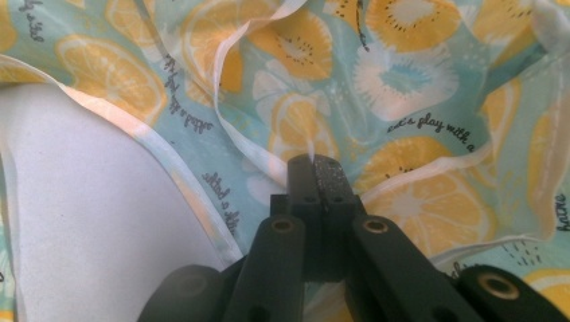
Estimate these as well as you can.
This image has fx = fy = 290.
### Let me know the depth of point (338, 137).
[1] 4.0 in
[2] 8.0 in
[1] 4.0 in

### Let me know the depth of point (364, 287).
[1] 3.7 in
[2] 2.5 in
[2] 2.5 in

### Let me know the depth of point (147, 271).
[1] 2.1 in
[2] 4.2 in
[2] 4.2 in

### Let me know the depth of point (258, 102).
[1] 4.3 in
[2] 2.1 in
[1] 4.3 in

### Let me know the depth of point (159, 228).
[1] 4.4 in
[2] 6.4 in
[1] 4.4 in

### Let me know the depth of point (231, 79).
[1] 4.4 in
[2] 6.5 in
[1] 4.4 in

